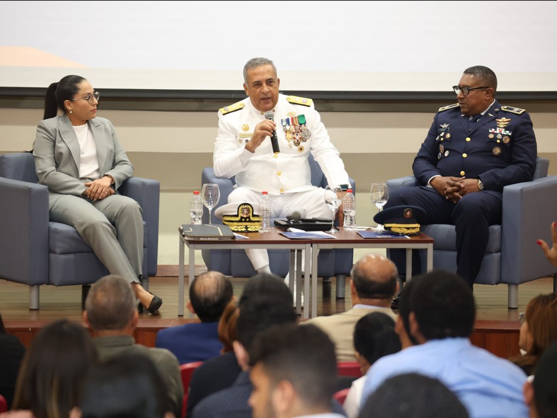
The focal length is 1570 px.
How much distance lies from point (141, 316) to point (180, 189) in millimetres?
3532

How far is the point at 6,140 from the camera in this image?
10.8 metres

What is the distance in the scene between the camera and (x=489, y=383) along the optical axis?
3.63m

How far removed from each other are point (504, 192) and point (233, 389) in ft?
16.2

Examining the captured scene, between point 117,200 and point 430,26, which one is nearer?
point 117,200

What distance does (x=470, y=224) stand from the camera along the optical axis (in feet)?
26.9

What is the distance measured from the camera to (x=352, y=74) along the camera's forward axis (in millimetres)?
11036

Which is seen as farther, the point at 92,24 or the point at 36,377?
the point at 92,24

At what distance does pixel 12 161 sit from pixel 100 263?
99 cm

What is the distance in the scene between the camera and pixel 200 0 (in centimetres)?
1085

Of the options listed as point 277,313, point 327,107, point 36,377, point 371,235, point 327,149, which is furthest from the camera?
point 327,107

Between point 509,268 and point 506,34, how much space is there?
10.6ft

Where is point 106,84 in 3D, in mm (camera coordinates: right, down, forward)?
(-1180, -853, 10733)

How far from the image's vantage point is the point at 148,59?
1082cm

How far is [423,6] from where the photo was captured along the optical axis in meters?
11.1

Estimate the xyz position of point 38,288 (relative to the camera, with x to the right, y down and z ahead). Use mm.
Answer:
(-1257, 414, 8205)

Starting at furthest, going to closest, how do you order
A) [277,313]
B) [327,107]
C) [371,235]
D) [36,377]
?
[327,107] > [371,235] > [277,313] > [36,377]

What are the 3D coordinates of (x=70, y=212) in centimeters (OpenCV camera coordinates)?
(-107, 2, 810)

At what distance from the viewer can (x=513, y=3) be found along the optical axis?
36.5 ft

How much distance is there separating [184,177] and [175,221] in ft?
1.05

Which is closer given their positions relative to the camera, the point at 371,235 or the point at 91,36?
the point at 371,235

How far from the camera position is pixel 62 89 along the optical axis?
8.75 meters

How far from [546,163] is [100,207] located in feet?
8.97
